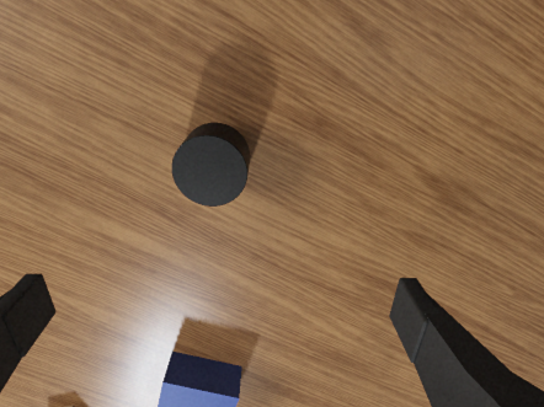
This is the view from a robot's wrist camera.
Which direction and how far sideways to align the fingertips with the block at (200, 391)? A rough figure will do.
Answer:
3 cm left.
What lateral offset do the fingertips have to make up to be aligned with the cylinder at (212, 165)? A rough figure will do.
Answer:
Looks like 1 cm left.
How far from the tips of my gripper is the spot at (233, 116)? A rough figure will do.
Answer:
10 cm.
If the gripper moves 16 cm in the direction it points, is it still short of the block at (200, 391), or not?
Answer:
no
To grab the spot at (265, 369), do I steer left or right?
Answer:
Right.
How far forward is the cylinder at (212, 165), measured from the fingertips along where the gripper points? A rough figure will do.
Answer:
The cylinder at (212, 165): 7 cm.
